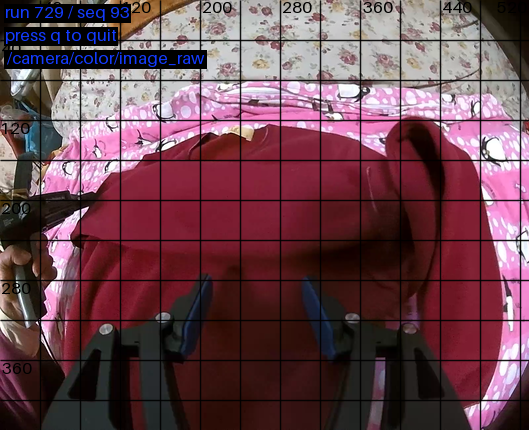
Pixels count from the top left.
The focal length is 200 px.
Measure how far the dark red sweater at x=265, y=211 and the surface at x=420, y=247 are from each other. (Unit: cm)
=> 11.3 centimeters
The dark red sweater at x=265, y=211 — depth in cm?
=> 14.9 centimeters
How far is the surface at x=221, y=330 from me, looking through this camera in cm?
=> 12.4 centimeters
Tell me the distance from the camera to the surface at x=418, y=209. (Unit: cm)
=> 10.3 centimeters
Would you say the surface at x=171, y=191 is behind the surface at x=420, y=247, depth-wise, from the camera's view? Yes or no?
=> yes
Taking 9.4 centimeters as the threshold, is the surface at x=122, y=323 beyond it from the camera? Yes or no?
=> yes
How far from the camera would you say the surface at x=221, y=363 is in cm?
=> 11.2 centimeters
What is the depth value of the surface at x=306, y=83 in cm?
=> 23.7 centimeters
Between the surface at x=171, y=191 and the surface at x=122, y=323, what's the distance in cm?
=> 13.2 centimeters
